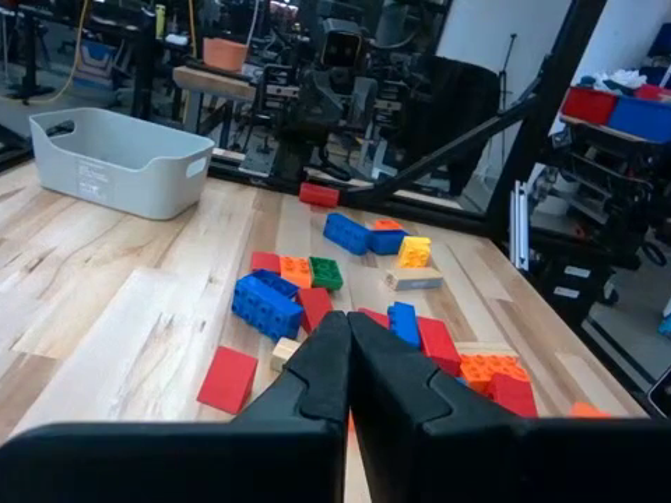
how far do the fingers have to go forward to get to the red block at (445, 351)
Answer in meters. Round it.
0.19
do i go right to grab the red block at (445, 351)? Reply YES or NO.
YES.
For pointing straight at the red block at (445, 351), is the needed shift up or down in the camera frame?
down
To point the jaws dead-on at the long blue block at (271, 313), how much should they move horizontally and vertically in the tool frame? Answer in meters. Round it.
0.03 left, 0.09 down
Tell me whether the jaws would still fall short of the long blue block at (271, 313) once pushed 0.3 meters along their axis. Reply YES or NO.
NO.
